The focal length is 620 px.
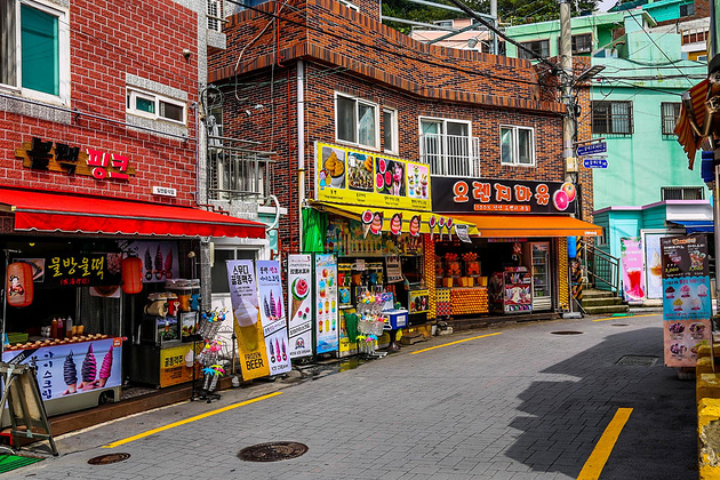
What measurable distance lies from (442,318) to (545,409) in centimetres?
979

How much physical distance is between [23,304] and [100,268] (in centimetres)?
153

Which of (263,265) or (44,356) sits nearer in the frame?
(44,356)

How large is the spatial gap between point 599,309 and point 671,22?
2856cm

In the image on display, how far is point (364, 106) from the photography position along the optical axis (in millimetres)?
16614

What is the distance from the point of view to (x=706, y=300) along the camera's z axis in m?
10.1

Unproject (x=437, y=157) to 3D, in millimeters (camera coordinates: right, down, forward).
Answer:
(2329, -2502, 18783)

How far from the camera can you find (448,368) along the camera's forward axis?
12472 millimetres

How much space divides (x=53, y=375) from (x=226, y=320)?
460cm

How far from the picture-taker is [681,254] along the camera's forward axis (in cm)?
1034

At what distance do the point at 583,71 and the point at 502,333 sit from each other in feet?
34.5

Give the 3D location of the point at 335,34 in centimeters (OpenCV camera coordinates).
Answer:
(-61, -506, 1538)

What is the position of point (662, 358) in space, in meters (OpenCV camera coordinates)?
(6.10, 2.39, 12.47)

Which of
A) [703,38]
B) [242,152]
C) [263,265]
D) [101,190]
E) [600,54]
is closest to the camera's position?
[101,190]

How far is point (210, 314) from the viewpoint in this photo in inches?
432

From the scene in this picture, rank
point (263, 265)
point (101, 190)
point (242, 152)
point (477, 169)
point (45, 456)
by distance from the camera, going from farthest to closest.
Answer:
point (477, 169)
point (242, 152)
point (263, 265)
point (101, 190)
point (45, 456)

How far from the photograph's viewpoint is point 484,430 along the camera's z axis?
804 centimetres

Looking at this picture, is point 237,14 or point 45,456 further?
point 237,14

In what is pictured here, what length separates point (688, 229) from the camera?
76.9 ft

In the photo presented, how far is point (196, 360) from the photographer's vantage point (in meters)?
11.2

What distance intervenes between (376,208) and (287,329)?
461 centimetres

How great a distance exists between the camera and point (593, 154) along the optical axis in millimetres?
18862
